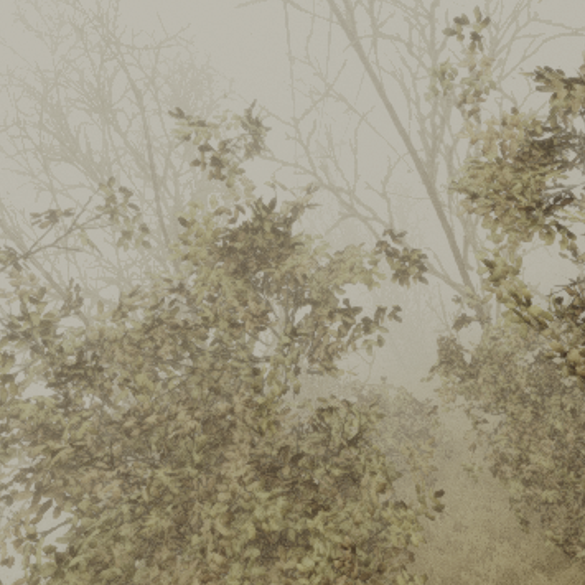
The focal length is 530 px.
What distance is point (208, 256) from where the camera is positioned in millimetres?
5162

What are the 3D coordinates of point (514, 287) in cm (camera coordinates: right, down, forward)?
(154, -4, 352)

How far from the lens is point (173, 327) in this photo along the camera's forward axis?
5044 millimetres

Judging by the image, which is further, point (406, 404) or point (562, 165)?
point (406, 404)

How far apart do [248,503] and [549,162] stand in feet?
12.6

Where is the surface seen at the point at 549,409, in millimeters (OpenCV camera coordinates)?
(3190, 1417, 6430)

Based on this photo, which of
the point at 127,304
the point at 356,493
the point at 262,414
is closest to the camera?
the point at 262,414

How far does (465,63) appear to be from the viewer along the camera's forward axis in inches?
155

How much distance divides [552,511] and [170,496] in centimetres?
475

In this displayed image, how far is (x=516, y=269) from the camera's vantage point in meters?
3.63

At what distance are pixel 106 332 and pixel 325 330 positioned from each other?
2011mm

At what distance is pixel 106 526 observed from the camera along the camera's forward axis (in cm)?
518

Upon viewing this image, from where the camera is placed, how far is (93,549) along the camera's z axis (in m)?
4.95

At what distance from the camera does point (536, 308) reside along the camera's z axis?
3.30 metres

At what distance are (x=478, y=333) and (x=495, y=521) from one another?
20.5 metres

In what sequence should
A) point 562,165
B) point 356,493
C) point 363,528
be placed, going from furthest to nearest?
point 356,493 > point 363,528 > point 562,165

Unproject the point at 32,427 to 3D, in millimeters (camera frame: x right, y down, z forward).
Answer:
(-2432, 1236, 5414)

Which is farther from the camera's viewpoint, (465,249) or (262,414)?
(465,249)

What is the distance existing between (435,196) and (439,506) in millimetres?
4831

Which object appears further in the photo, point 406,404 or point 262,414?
point 406,404

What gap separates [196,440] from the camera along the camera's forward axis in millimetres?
5378

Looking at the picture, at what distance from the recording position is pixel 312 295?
18.6 feet

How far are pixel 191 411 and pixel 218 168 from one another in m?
2.21
